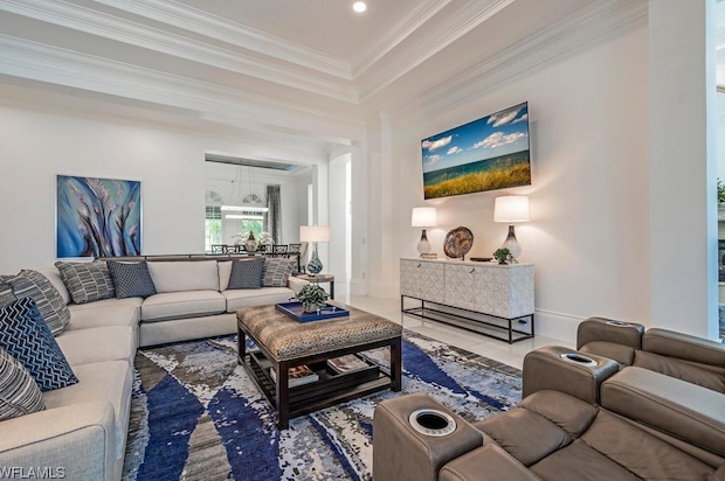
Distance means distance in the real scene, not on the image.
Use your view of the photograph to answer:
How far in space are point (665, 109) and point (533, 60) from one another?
158 centimetres

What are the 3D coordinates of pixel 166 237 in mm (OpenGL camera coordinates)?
(-3678, 58, -6091)

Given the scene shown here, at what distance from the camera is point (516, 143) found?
3.63 meters

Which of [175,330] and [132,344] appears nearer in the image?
[132,344]

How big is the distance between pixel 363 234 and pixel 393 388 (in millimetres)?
4153

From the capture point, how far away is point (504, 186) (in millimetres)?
3803

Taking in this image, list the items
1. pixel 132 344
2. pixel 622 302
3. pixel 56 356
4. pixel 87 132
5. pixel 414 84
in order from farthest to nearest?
pixel 87 132
pixel 414 84
pixel 622 302
pixel 132 344
pixel 56 356

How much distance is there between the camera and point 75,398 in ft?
4.58

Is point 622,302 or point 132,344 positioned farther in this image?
point 622,302

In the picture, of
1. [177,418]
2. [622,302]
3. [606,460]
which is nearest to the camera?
[606,460]

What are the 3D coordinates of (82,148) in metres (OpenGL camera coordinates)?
(-4.65, 1.53, -5.36)

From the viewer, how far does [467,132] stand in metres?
4.14

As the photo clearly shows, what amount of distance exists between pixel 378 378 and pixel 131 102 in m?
4.66

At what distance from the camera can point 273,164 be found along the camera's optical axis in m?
9.75

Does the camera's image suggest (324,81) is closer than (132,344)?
No

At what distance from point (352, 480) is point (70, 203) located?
6.26m

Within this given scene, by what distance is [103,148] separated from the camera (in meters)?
5.52

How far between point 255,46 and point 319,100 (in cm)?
132

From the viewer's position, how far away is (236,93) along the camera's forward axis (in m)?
4.77

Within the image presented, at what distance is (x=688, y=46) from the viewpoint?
2393 millimetres

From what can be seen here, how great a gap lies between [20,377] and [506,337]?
3757 mm

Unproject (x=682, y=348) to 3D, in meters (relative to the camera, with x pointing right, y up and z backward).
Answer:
(1.59, -0.54, -1.65)

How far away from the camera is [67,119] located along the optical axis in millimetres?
5251
